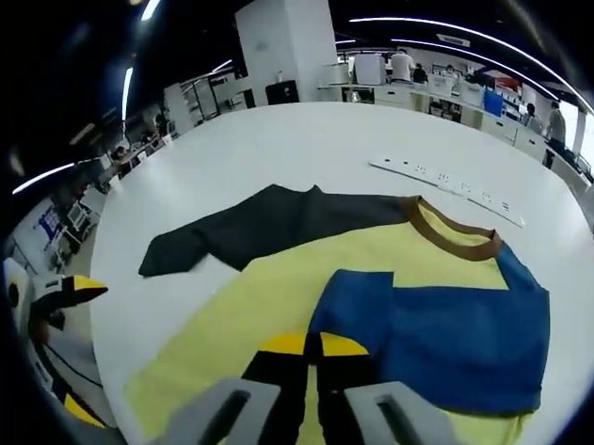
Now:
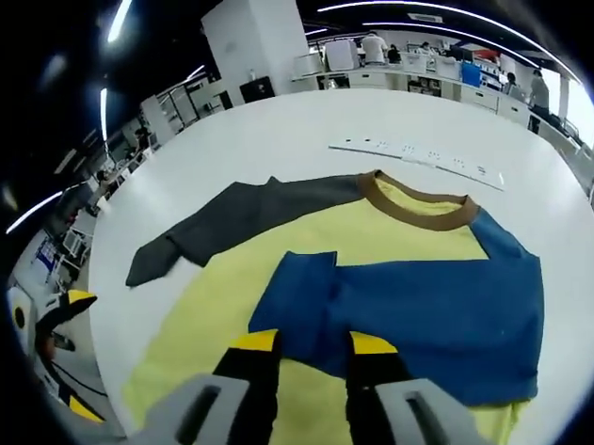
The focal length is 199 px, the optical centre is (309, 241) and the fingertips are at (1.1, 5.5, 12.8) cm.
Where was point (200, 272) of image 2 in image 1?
[238, 274]
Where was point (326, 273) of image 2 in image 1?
[385, 292]
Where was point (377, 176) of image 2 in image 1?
[419, 201]
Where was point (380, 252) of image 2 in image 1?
[423, 276]
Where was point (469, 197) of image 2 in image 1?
[496, 231]
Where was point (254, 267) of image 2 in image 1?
[300, 276]
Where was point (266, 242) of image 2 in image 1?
[312, 252]
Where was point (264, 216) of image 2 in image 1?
[307, 225]
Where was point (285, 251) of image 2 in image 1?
[337, 266]
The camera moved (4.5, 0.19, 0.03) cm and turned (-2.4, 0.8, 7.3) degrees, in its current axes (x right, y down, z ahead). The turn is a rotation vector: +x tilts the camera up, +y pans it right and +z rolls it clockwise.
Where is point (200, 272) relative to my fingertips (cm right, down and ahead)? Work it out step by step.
Match in image 1: (238, 274)
Lens distortion: too large to triangulate
Depth by eye ≈ 19.0 cm
Right of the camera ≈ -11.7 cm
Down from the camera ≈ 3.4 cm
From the fingertips = (right, down, depth) - fingertips = (-11.7, 3.4, 19.0) - (1.1, 5.5, 12.8) = (-12.8, -2.1, 6.2) cm
Between the fingers? no
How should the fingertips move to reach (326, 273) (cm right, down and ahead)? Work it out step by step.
Match in image 1: (385, 292)
Lens distortion: too large to triangulate
Depth by eye ≈ 15.1 cm
Right of the camera = (x - centre x) × depth / focal length = (326 - 309) × 15.1 / 199 = 1.3 cm
Down from the camera = (y - centre y) × depth / focal length = (273 - 241) × 15.1 / 199 = 2.4 cm
From the fingertips = (right, down, depth) - fingertips = (1.3, 2.4, 15.1) - (1.1, 5.5, 12.8) = (0.2, -3.1, 2.3) cm
Between the fingers? no
